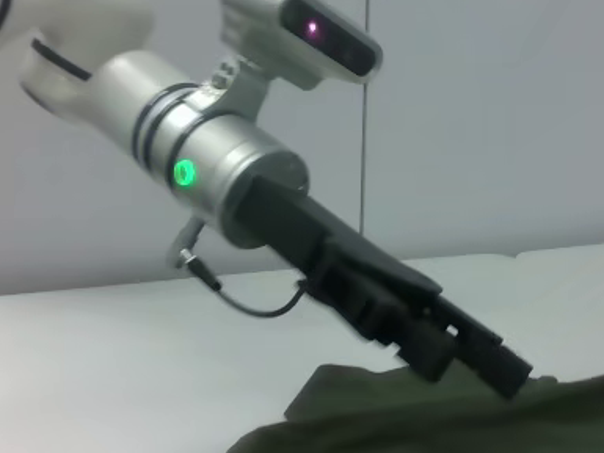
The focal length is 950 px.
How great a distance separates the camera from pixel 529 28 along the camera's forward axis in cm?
97.7

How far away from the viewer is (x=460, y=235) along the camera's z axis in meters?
1.03

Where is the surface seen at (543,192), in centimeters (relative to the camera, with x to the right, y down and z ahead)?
(26.6, -3.8, 104.2)

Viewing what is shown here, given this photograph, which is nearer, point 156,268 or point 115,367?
point 115,367

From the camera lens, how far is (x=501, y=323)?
0.82m

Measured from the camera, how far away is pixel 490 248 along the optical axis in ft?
3.42

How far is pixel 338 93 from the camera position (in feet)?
3.11

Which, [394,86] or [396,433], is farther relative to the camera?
[394,86]

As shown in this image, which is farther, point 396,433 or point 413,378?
point 413,378

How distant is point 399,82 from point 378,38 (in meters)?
0.05

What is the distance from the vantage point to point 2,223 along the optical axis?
904 millimetres

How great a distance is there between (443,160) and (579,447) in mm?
448

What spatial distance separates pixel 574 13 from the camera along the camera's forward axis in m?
0.98

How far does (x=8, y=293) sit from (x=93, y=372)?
0.773 ft

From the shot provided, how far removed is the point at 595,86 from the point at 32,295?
2.021 ft

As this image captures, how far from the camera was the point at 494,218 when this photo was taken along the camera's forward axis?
103.7 cm

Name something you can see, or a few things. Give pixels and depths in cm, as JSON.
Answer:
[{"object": "plain white bench", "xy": [50, 389], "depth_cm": 69.9}]

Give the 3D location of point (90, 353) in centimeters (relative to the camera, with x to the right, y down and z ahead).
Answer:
(-16.8, 10.1, 76.2)
